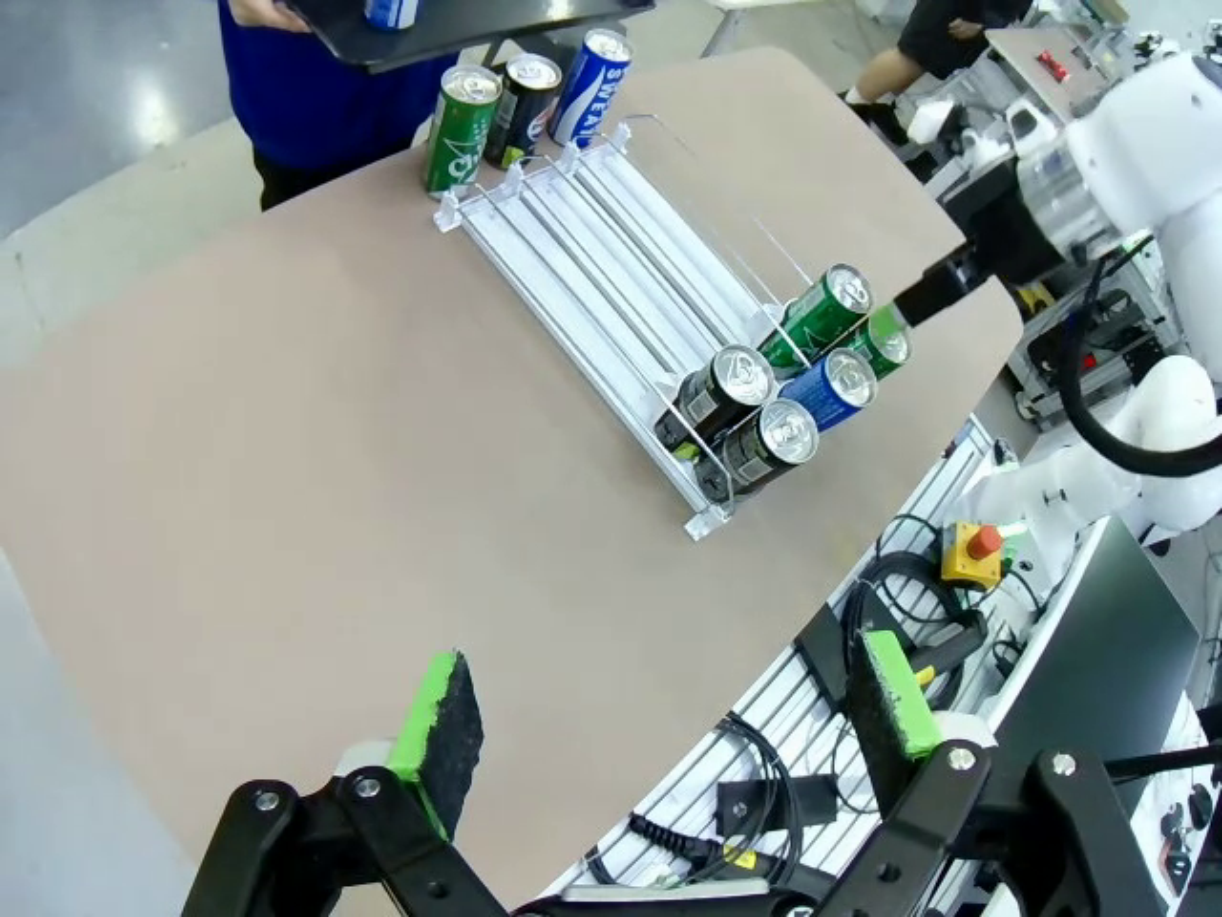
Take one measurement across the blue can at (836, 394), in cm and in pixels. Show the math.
Real size ~ 5.0 cm
Endpoints: (815, 365), (852, 416)
Size in pixels = sqrt((852 - 815)**2 + (416 - 365)**2) = 63 px
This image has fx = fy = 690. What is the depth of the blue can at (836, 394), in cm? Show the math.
Depth = focal length * real size / size in pixels = 690 * 5.0 / 63 = 54.8 cm
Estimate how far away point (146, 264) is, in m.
1.309
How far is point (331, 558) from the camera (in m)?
0.479
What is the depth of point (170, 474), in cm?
45.3
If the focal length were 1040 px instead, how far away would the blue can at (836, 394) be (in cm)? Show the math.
Depth = focal length * real size / size in pixels = 1040 * 5.0 / 63 = 82.5 cm
